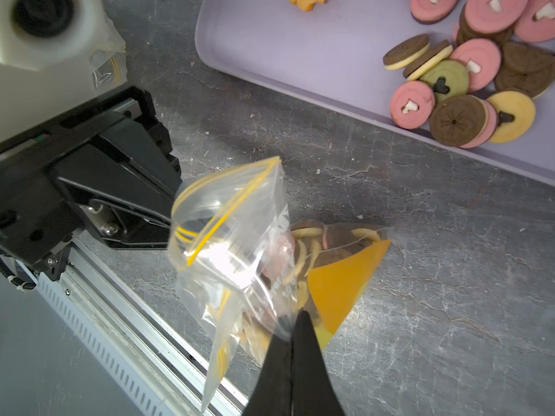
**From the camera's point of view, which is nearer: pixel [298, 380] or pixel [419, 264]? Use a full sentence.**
Measured from the camera, the closer of pixel [298, 380] and pixel [419, 264] is pixel [298, 380].

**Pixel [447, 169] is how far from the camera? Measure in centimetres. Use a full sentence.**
Pixel [447, 169] is at a depth of 17.2 centimetres.

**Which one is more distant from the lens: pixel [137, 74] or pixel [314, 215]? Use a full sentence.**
Of pixel [137, 74] and pixel [314, 215], the one sitting further away is pixel [137, 74].

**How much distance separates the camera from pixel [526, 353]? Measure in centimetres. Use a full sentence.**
From the lens, pixel [526, 353] is about 16.0 centimetres away.

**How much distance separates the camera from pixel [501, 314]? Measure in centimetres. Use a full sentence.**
The camera sees pixel [501, 314] at a depth of 16.4 centimetres.

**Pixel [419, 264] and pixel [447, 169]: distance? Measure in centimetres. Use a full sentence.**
Pixel [419, 264] and pixel [447, 169] are 7.3 centimetres apart.

